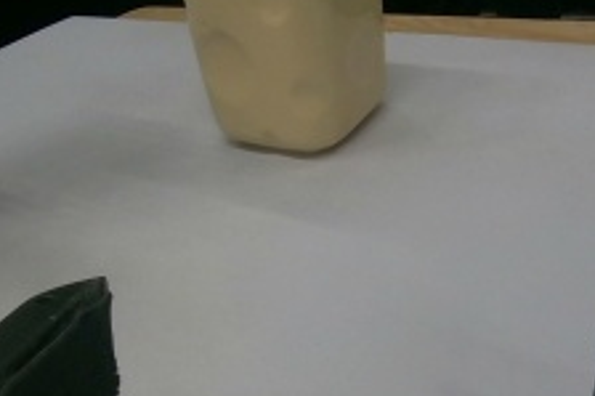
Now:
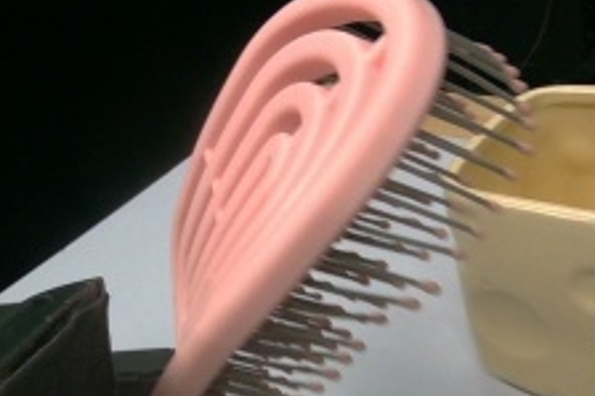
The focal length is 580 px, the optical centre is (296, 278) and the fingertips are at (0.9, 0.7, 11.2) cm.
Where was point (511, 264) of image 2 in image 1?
out of view
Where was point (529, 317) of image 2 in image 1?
[237, 51]
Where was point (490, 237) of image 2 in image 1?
out of view
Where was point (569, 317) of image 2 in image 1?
[260, 38]
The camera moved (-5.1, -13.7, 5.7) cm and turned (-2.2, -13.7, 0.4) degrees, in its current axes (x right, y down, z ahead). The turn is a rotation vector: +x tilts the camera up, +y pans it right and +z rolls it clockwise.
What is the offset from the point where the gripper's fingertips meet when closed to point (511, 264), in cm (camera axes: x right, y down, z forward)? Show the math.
Match in image 1: out of view, so can't triangulate
Depth ≈ 20.8 cm
Right of the camera = (x - centre x) · depth / focal length = (511 - 296) · 20.8 / 580 = 7.7 cm
Down from the camera = (y - centre y) · depth / focal length = (264 - 278) · 20.8 / 580 = -0.5 cm
Offset = (right, down, depth) - fingertips = (7.7, -0.5, 20.8) - (0.9, 0.7, 11.2) = (6.8, -1.2, 9.6) cm
Is that point where the fingertips would close? no
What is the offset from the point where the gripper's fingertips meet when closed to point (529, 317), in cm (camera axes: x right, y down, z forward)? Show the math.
Match in image 1: (237, 51)
Lens distortion: small
Corrected for the turn = (237, 51) rotated by (2.2, 13.7, -0.4) degrees = (375, 24)
Disparity in y = 24 - 317 = -293 px
Pixels from centre = 24 - 278 = -254 px
Depth = (focal length · move down - pixels from centre · move ahead) / disparity = (580 · (-13.7) - (-254) · 5.7) / (-293) = (-7946 - (-1447.8)) / (-293) = -6498.2 / (-293) = 22.2 cm
Right of the camera = (x - centre x) · depth / focal length = (529 - 296) · 22.2 / 580 = 8.9 cm
Down from the camera = (y - centre y) · depth / focal length = (317 - 278) · 22.2 / 580 = 1.5 cm
Offset = (right, down, depth) - fingertips = (8.9, 1.5, 22.2) - (0.9, 0.7, 11.2) = (8.0, 0.8, 11.0) cm
Is that point where the fingertips would close? no
